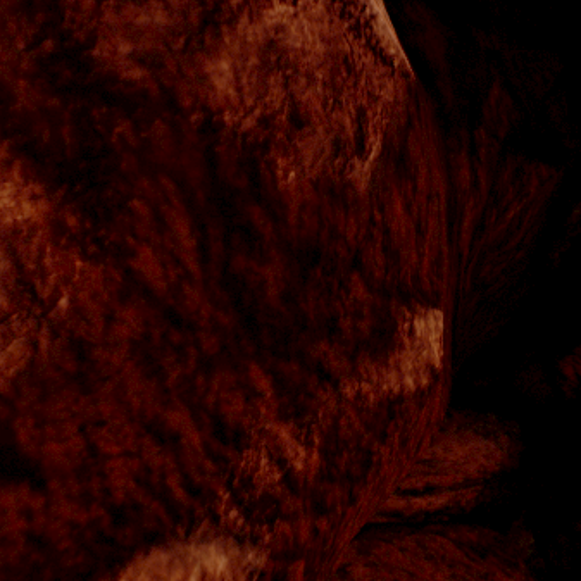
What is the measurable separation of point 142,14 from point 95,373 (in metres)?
1.36

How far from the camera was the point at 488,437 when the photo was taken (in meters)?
8.64

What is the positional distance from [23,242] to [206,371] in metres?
0.92

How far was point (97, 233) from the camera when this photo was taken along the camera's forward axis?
2122mm

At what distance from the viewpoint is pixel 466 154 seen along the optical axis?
4.93 m

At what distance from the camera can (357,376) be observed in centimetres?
324

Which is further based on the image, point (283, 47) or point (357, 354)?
point (357, 354)

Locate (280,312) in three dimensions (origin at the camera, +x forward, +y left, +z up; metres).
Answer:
(2.85, 0.03, -0.12)

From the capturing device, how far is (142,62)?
2.26 m

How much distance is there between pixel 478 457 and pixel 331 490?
625 cm

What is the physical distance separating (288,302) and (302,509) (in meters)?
1.11

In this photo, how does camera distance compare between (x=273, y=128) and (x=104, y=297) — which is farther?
(x=273, y=128)

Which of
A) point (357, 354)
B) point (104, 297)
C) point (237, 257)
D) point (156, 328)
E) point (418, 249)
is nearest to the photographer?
point (104, 297)

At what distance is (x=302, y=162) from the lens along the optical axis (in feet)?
9.22

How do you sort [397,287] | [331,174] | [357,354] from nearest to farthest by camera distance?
[331,174] < [357,354] < [397,287]

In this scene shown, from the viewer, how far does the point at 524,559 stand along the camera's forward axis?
324 inches

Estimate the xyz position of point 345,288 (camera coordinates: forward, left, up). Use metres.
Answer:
(3.19, -0.34, 0.00)

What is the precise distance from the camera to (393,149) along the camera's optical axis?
3.43 meters

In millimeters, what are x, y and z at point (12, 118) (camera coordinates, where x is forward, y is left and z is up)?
(1958, 864, 541)

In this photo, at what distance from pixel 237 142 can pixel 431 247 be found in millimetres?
2041

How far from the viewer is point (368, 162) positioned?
316 centimetres

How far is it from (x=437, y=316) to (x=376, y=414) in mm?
1035

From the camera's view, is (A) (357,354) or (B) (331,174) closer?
(B) (331,174)
